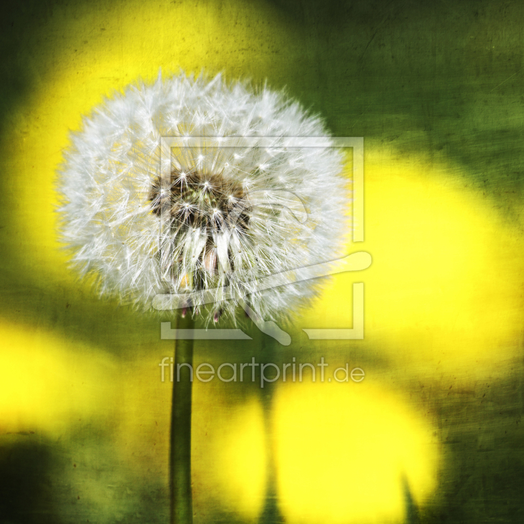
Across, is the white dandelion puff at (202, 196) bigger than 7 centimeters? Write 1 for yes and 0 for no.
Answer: 0
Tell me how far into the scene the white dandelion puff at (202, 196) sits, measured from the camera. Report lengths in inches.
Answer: 2.9 inches
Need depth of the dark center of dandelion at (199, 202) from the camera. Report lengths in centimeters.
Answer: 7.3 centimeters
